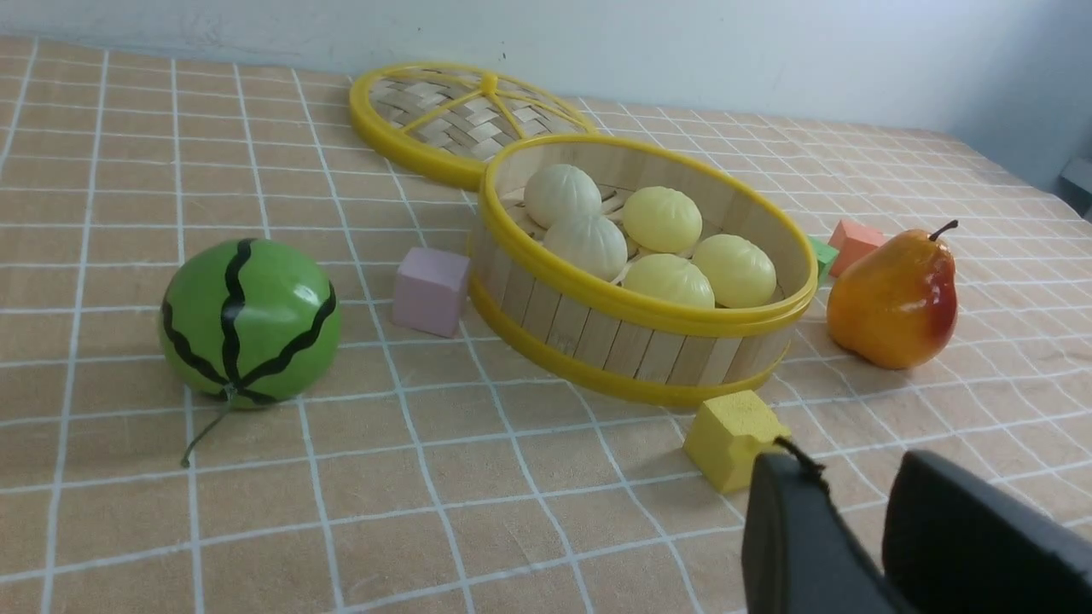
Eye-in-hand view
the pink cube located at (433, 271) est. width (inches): 1.5
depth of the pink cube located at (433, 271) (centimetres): 42.6
